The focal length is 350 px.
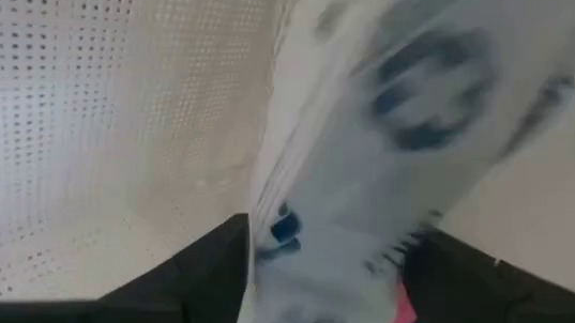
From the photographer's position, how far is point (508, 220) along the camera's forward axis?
0.508 ft

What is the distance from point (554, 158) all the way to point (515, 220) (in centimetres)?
3.2

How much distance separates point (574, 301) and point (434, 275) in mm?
30

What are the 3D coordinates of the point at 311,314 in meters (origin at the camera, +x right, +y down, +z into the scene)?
(0.006, 0.040, 0.089)

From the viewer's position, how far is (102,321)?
36 mm

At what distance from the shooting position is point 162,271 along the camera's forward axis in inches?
2.62

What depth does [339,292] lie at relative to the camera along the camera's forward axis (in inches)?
3.45

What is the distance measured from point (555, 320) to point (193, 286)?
0.180 feet

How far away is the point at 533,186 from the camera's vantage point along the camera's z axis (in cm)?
14.5

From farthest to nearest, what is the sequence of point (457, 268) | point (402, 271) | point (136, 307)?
point (402, 271)
point (457, 268)
point (136, 307)

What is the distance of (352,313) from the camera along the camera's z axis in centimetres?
9.0

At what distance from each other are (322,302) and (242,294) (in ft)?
0.071

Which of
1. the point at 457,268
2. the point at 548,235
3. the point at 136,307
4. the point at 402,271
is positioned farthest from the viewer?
the point at 548,235

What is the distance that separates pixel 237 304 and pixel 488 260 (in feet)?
0.195

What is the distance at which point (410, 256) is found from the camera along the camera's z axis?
8.7 centimetres

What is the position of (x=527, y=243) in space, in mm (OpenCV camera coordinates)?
(108, 37, 153)

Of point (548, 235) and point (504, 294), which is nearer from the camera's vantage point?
point (504, 294)

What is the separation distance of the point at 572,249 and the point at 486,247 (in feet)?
0.105

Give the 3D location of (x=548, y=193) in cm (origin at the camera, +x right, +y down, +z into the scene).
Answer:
(10.9, 1.3, 14.2)

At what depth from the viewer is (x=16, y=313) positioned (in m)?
0.034

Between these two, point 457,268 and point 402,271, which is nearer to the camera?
point 457,268

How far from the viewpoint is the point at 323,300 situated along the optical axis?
8.8cm

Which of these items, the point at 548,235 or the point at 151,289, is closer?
the point at 151,289
